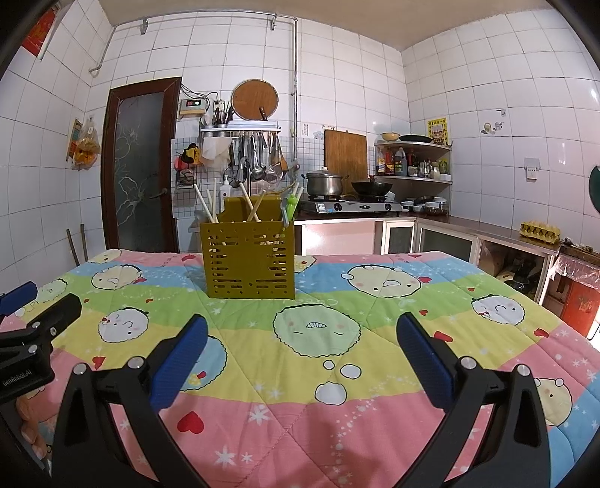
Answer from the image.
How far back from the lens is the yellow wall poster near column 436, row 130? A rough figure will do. 1.8 m
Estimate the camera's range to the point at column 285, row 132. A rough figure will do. 1.7 m
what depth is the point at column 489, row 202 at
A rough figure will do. 1.4 m
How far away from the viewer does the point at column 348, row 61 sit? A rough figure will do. 1.7 m
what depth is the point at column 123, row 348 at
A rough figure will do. 0.2 m
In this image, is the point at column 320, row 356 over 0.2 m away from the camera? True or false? true
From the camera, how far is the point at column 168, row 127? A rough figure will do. 1.4 m
